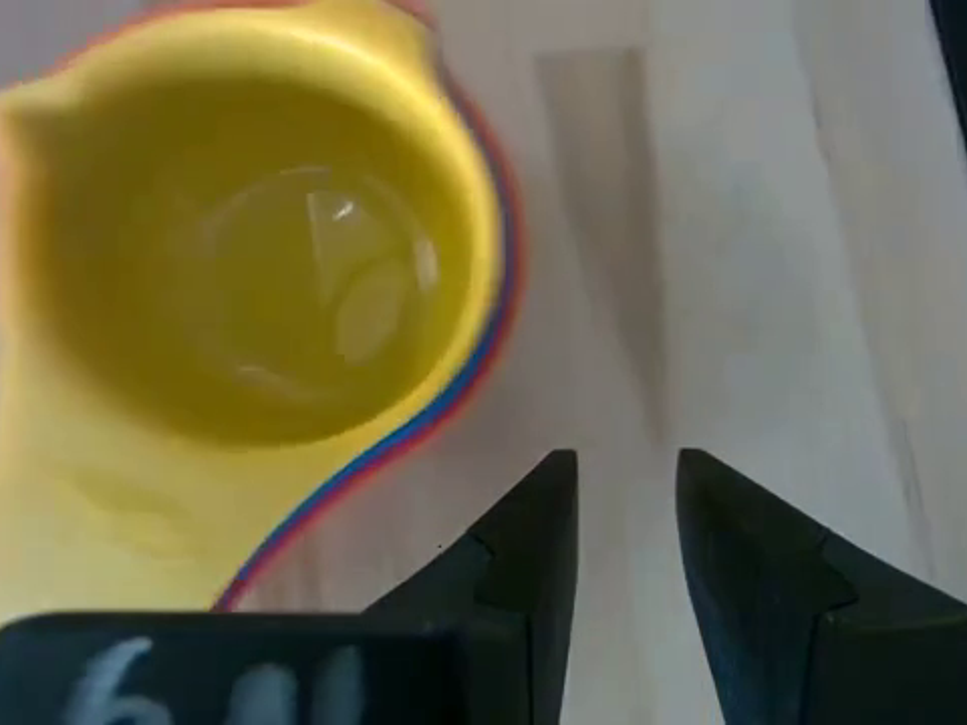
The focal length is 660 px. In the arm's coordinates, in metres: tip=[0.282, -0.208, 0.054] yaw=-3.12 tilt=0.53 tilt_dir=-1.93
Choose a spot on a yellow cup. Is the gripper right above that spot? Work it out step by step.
Yellow cup: at (309, 278)
Spot straight below the gripper: (562, 473)
Gap right in the picture ≈ -0.062 m
Gap up in the picture ≈ 0.045 m
Picture right, in the arm's axes = (cos(yaw), sin(yaw)) = (cos(-3.12), sin(-3.12)) = (-1.000, -0.022)
Picture up, in the arm's axes = (-sin(yaw), cos(yaw)) = (0.022, -1.000)
Move = gap right * picture right + gap up * picture up = -0.062 * (-1.000, -0.022) + 0.045 * (0.022, -1.000) = (0.063, -0.044) m
Target = tip + move = (0.282, -0.208) + (0.063, -0.044) = (0.345, -0.252) m
Distance to move = sqrt(0.063^2 + (-0.044)^2) = 0.077 m
Lined up (within 0.02 m)? 0.077 >= 0.02, so no
